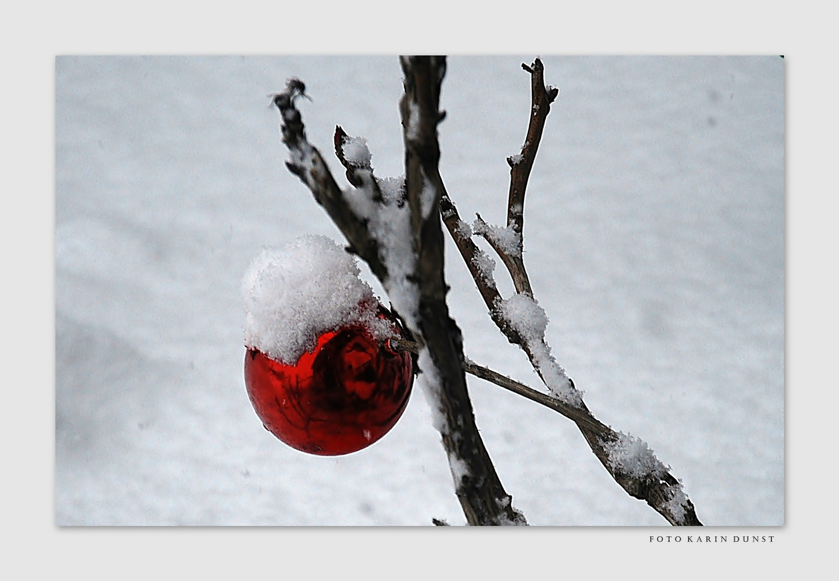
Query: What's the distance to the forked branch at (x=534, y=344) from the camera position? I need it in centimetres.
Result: about 47.7 cm
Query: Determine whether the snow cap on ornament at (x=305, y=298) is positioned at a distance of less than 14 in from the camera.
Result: no
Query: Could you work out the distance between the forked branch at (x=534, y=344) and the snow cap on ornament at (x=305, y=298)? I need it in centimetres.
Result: about 10.0 cm
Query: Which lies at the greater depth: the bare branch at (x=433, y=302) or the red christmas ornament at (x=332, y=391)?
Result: the red christmas ornament
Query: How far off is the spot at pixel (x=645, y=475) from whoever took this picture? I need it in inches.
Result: about 18.1 in
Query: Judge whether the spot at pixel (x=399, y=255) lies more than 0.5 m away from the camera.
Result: no
